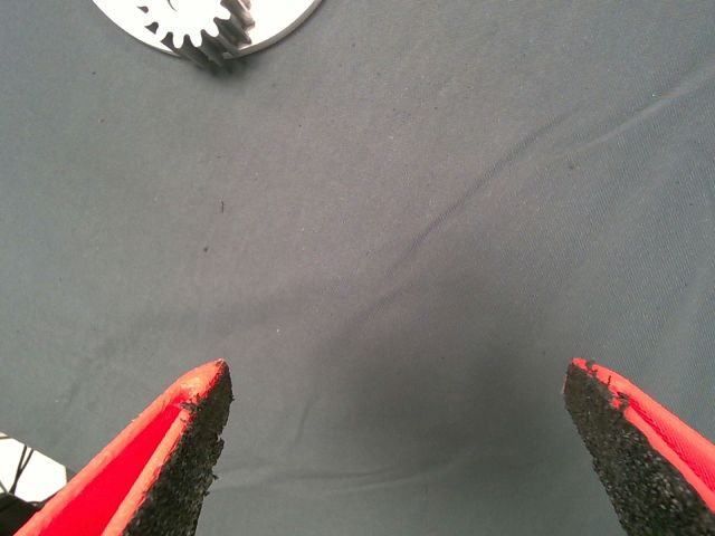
Is the spot at pixel [369, 504] farther from the camera than the spot at pixel [131, 497], or is it the other way around?
Answer:
spot at pixel [369, 504]
From this vantage point, how far off is the spot at pixel [117, 281]? Give it in cm.
Answer:
22.3
Tell me how far into the scene the spot at pixel [503, 348] sits, measured from the camera. Give it in cm.
Answer:
21.5
What's the distance from my viewpoint to the spot at pixel [303, 518]? Give it in cm.
Answer:
23.2
The spot at pixel [584, 243] closer than 40 centimetres to the lens?
Answer:
Yes
What is the Euclidean distance between the spot at pixel [577, 481] and the spot at pixel [131, 497]? Give it in cm.
Answer:
22.8
